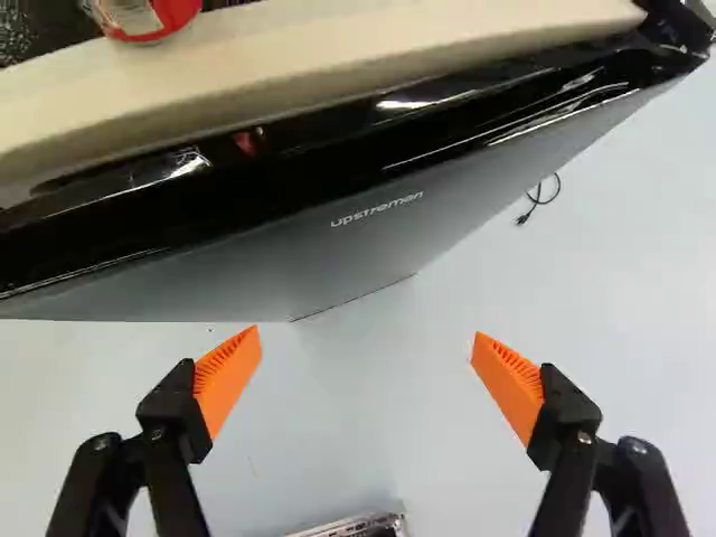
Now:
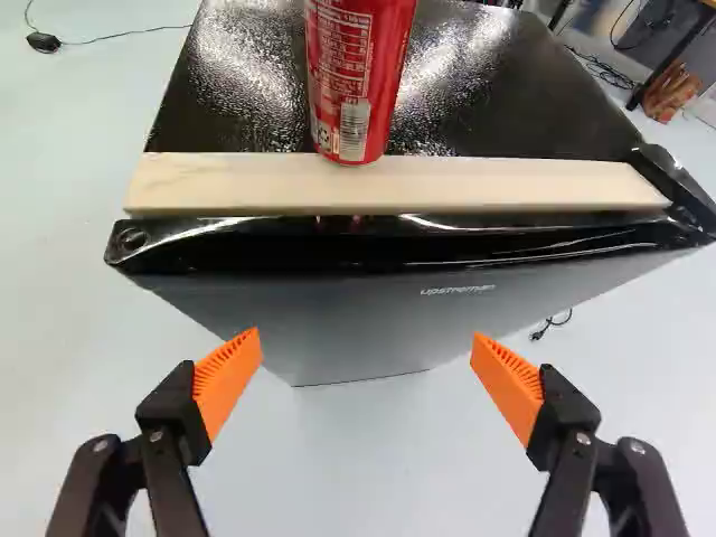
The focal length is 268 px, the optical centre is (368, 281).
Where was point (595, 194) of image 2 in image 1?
[540, 18]
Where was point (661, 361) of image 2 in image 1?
[655, 221]
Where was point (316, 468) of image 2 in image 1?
[329, 382]
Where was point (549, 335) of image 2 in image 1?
[536, 217]
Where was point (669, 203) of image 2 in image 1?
[644, 15]
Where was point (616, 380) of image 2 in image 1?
[608, 248]
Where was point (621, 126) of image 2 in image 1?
out of view
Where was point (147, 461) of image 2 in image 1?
on the gripper
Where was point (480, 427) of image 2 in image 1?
[474, 318]
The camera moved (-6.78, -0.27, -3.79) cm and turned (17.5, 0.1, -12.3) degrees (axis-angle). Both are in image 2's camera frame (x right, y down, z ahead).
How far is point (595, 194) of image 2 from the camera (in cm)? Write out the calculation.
Match in image 1: (540, 18)
Lens distortion: too large to triangulate
Depth ≈ 22.5 cm
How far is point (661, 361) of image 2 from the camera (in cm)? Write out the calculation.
Match in image 1: (655, 221)
Lens distortion: too large to triangulate
Depth ≈ 107.5 cm
